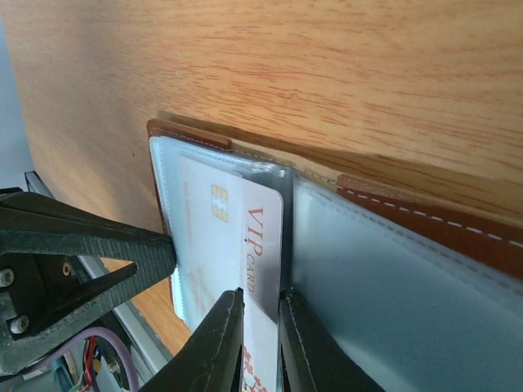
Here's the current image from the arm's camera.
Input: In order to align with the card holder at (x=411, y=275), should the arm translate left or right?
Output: right
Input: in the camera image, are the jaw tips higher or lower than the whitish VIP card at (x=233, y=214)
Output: lower
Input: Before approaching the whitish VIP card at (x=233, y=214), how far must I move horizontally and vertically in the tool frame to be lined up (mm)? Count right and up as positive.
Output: [-9, 24]
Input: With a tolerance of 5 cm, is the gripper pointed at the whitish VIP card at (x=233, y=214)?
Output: yes
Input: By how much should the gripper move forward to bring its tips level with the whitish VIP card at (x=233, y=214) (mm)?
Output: 14
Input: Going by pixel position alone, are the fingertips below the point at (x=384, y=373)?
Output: no
